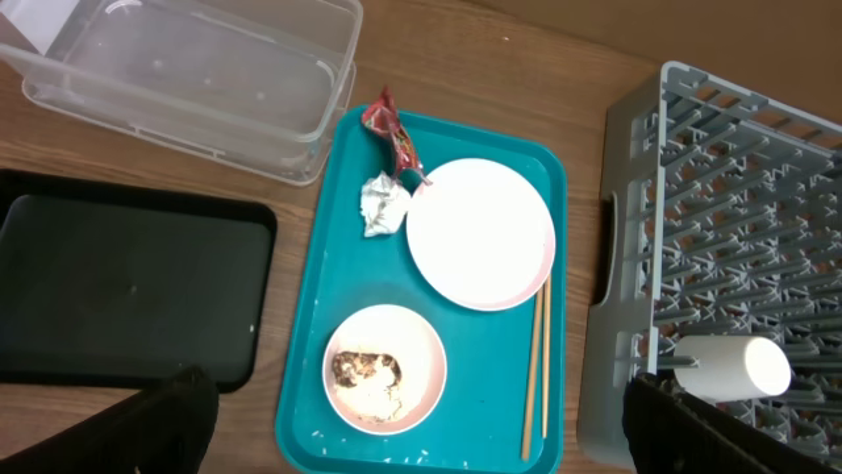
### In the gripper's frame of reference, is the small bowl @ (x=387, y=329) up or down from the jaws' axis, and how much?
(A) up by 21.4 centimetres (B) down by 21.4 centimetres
B

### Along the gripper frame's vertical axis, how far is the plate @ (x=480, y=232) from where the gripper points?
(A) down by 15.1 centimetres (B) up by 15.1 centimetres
A

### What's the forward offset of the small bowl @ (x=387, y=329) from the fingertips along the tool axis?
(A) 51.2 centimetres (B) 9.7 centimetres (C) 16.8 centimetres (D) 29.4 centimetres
D

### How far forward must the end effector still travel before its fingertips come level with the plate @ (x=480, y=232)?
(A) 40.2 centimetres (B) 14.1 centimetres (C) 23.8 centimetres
A

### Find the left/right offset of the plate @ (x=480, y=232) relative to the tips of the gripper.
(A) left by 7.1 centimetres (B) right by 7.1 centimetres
B

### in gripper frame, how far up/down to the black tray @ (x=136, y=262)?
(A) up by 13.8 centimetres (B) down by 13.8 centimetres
B

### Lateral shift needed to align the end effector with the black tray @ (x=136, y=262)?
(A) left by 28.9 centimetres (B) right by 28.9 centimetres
A

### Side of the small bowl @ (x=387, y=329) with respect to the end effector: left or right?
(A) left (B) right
A

